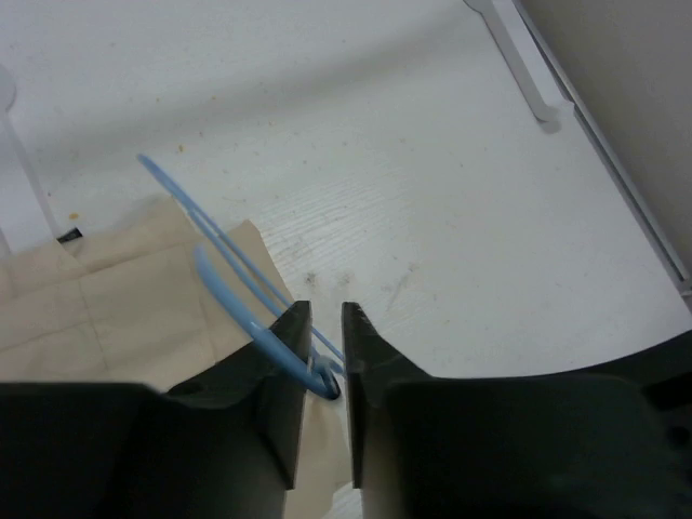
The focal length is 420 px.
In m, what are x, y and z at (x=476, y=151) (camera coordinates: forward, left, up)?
(0.444, -0.134, 0.120)

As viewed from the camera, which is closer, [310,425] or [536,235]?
[310,425]

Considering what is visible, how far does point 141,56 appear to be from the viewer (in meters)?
0.372

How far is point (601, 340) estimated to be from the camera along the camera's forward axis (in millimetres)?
435

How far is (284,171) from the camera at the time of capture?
0.384 metres

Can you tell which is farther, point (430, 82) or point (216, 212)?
point (430, 82)

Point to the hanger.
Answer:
(221,245)

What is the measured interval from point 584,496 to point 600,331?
0.479 metres

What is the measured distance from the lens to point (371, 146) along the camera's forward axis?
1.355ft

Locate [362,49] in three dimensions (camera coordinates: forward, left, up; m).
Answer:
(0.436, -0.015, 0.224)

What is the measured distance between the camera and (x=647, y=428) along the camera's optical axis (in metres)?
0.033

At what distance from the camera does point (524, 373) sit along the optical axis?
403mm

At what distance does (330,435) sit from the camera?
31.3 centimetres

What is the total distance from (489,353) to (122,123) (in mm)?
384

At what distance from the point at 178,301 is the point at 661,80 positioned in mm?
539

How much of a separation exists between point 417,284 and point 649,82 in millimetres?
360

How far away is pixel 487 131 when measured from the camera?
0.455 metres

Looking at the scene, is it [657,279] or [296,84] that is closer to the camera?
[296,84]
